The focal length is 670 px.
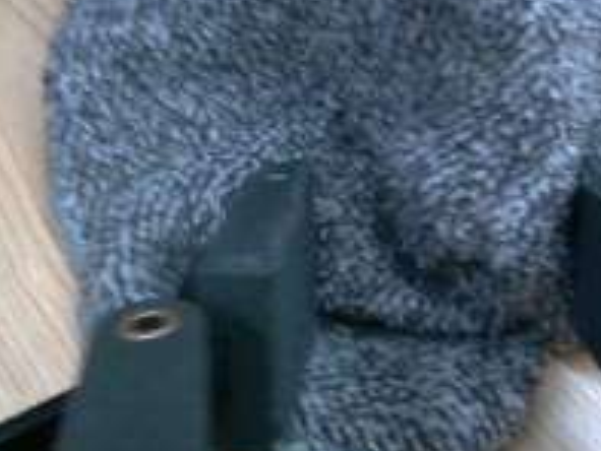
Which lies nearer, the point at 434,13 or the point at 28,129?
the point at 434,13

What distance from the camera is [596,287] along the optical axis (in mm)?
81

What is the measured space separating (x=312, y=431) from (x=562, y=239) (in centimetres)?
4.1

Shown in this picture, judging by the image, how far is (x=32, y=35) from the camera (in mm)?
148

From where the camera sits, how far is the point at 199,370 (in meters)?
0.062

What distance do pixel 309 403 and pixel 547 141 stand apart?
4.7 centimetres

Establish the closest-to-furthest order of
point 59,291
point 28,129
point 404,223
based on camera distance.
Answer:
point 404,223, point 59,291, point 28,129

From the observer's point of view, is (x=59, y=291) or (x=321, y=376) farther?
(x=59, y=291)

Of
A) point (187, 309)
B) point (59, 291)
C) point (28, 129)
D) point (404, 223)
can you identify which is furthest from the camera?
point (28, 129)

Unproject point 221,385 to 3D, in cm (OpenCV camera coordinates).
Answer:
(-0.8, 1.7, 7.2)

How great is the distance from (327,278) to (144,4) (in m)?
0.054

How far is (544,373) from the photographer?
0.101m

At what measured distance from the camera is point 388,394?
0.089 metres

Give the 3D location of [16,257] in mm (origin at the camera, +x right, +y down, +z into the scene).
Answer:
(-49, 5, 125)

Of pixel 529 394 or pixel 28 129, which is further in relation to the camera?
pixel 28 129

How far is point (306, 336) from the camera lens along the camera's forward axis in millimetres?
86

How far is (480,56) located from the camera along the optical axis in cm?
8.4

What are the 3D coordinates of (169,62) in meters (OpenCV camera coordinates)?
(-0.021, -0.027, 0.109)

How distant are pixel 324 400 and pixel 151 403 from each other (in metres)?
0.036

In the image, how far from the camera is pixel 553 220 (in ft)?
0.281

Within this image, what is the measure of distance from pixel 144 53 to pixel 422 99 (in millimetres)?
47

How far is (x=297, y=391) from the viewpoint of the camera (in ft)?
0.262
